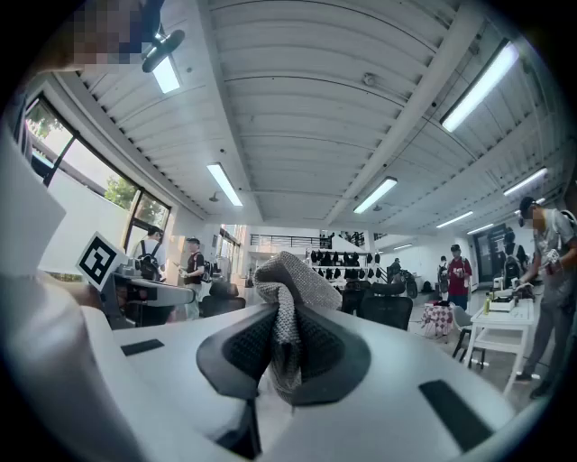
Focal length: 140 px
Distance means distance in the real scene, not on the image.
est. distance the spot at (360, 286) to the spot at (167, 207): 4.499 m
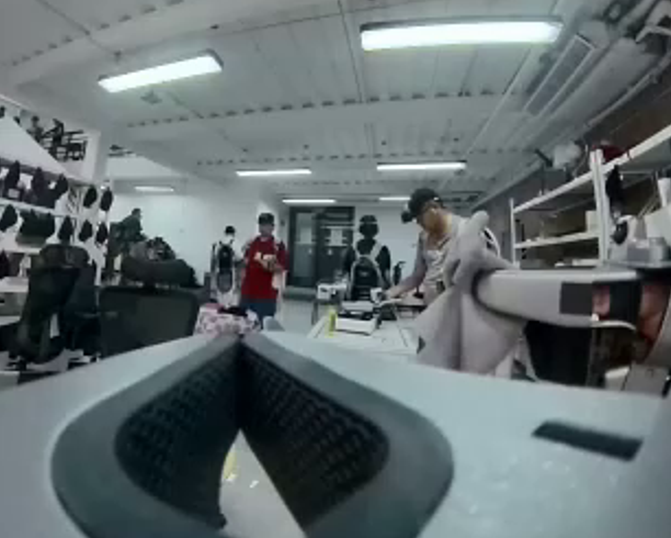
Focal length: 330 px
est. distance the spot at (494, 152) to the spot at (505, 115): 1.715 m
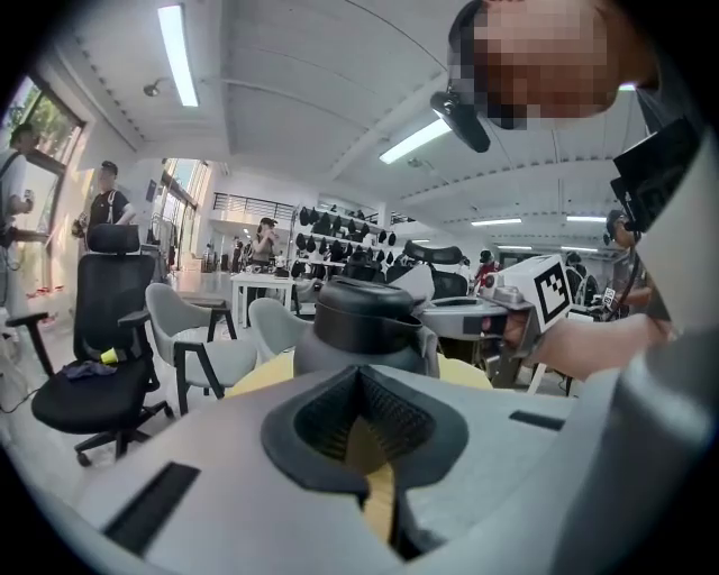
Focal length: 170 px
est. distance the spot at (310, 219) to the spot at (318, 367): 2.737 m
